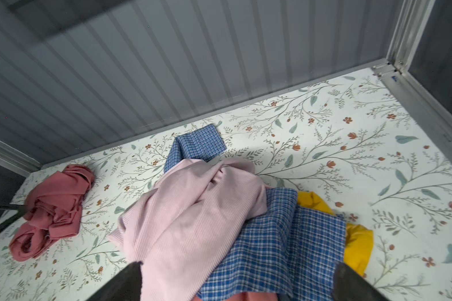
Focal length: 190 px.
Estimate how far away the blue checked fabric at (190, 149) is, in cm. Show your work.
Actual size ≈ 13.7 cm
Opposite edges: (166, 158), (221, 138)
Size in pixels = √((221 − 166)² + (158 − 138)²) = 59 px
Distance from the camera = focal length × actual size / size in pixels = 190 × 13.7 / 59 = 44.1 cm
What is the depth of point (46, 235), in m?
0.466
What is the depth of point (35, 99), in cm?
52.4
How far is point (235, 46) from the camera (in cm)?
44.8
